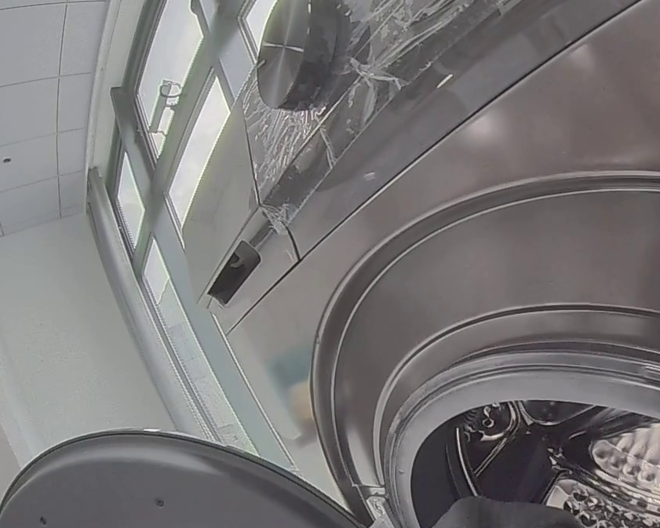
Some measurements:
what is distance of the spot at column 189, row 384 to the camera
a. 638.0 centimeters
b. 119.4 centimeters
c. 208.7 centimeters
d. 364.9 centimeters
d
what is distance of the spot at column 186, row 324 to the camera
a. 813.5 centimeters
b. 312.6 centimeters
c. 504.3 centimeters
b
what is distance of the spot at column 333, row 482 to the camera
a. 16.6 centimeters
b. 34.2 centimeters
b
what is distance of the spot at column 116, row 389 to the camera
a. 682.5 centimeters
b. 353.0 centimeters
b
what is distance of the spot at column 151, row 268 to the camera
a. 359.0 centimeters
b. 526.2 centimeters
a
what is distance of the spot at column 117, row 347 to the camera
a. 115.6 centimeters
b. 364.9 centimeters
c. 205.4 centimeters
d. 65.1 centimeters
b
